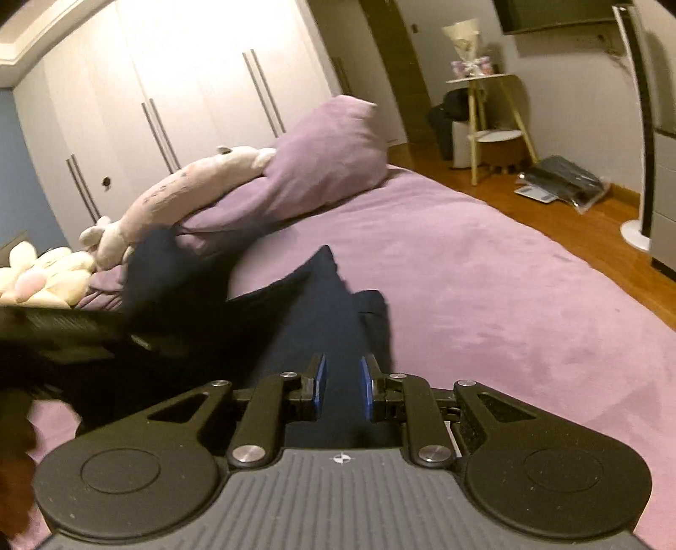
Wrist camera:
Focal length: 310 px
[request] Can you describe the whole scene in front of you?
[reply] I'm in a bedroom, with my gripper over a bed covered in pinkish-purple fabric and a dark navy garment just beyond my jaws. A pillow and plush toys lie on the bed, with pale wardrobes behind them. On the right, a small table and a plastic-wrapped dark item stand out against the wooden floor.
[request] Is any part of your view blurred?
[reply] Yes, the dark area at the left.
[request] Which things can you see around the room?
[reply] I can see a bed, a navy garment, a pillow, plush toys, wardrobes, a small table and part of a wall-mounted screen.
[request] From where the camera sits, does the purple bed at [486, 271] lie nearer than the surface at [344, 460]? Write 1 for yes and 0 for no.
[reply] 0
